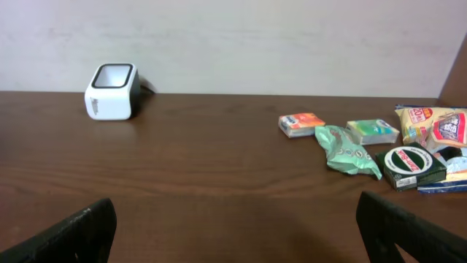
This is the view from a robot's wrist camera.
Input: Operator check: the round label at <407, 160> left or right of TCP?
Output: right
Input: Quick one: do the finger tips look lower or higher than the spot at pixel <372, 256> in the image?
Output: higher
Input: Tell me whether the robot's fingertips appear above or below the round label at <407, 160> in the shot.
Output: below
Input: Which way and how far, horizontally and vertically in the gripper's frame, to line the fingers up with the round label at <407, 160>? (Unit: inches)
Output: right by 10.1 in, down by 4.4 in
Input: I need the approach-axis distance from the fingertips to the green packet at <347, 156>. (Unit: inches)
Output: 9.1 in
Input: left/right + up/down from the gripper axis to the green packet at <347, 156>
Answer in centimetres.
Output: right by 17.1 cm, down by 11.0 cm
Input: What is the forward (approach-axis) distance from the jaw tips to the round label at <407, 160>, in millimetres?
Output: 225 mm
